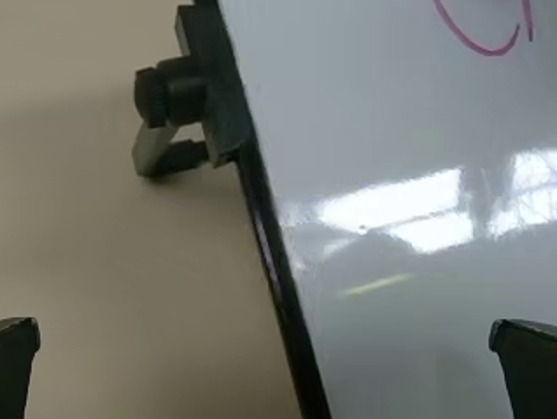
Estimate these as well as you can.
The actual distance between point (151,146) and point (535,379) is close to 12cm.
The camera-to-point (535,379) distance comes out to 10cm.
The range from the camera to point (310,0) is 15cm.
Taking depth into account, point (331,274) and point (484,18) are 7cm apart.
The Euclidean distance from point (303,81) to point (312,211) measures 3cm.
